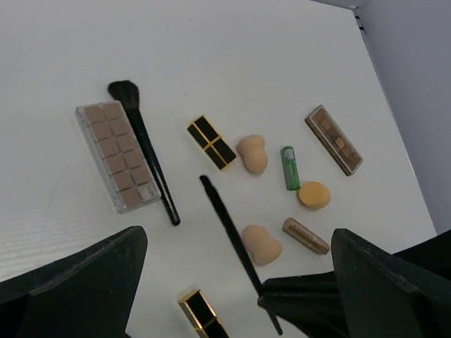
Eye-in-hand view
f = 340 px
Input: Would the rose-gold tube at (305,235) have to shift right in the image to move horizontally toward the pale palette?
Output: No.
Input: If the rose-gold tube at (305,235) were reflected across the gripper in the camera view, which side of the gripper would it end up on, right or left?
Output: Left.
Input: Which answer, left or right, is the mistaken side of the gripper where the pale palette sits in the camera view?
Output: Right.
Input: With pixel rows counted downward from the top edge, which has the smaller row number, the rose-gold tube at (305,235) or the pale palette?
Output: The pale palette.
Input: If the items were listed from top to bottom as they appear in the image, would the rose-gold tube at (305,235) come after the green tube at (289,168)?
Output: Yes.
